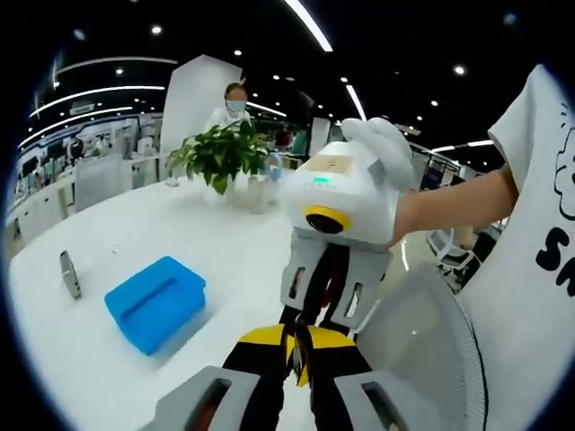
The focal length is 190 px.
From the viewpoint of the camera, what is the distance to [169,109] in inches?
86.10

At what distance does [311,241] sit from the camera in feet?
0.489

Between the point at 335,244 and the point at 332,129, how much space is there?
6098mm

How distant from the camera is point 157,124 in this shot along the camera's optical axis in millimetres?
3262

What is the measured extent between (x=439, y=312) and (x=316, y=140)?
5.972 meters

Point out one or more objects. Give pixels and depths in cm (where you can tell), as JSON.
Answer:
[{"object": "potted plant", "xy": [220, 154], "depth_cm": 53.8}, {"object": "white table", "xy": [116, 233]}, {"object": "blue container", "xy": [154, 301], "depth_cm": 26.1}]

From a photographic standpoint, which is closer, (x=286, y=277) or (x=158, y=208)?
(x=286, y=277)

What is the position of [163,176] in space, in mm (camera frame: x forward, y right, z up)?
(2724, -2455, 1032)

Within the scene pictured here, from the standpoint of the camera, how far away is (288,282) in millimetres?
150

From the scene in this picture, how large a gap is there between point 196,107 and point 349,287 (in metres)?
3.270

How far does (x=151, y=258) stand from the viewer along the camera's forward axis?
1.176 feet

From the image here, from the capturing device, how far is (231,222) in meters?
0.591

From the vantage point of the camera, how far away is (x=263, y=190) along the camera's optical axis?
64.3 cm

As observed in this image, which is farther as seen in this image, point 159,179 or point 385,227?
point 159,179

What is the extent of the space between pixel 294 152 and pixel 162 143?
8.669 feet

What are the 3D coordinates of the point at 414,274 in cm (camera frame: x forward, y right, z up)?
(30.4, 21.9, -7.8)

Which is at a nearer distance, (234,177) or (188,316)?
(188,316)

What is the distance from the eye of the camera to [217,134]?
1.866 ft
